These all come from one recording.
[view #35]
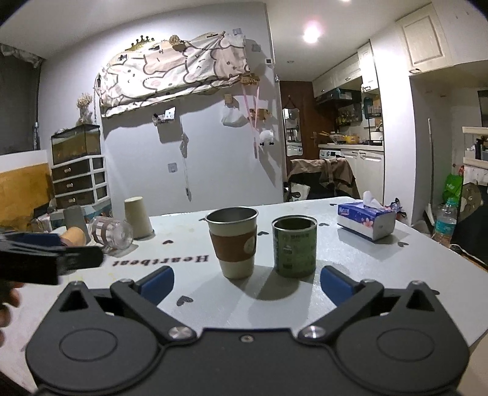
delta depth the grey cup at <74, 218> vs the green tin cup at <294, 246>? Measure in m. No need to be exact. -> about 0.2 meters
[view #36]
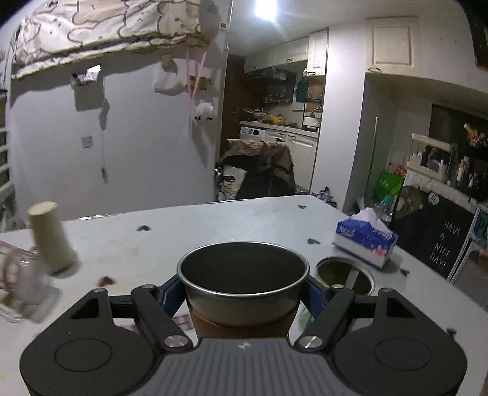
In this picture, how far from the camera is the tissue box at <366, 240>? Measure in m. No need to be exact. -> about 0.4 meters
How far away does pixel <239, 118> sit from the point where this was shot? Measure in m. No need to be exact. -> about 3.1 meters
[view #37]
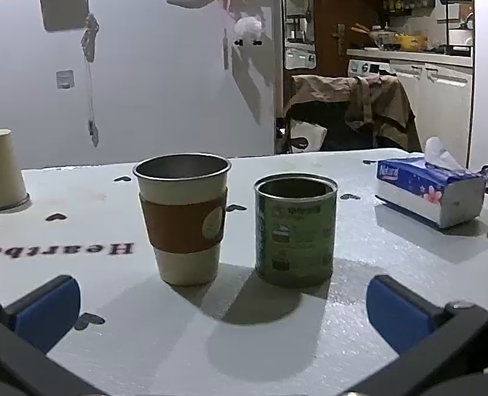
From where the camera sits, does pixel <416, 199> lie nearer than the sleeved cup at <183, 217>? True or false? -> false
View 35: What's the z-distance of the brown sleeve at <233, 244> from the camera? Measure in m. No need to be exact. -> about 0.3 meters
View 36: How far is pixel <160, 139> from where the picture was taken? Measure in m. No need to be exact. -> about 1.0 meters
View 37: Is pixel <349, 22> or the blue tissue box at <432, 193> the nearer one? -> the blue tissue box at <432, 193>
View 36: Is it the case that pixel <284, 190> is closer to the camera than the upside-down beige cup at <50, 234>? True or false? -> false
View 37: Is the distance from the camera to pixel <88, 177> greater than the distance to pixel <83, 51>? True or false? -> false
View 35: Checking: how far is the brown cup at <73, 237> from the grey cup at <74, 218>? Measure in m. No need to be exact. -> about 0.1 meters
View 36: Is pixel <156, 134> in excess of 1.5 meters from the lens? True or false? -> false
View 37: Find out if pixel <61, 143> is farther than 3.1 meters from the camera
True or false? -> false
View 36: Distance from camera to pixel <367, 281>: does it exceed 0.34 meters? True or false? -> false
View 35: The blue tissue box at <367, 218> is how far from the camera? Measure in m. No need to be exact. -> about 0.4 meters
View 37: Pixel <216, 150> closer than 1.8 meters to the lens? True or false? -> true
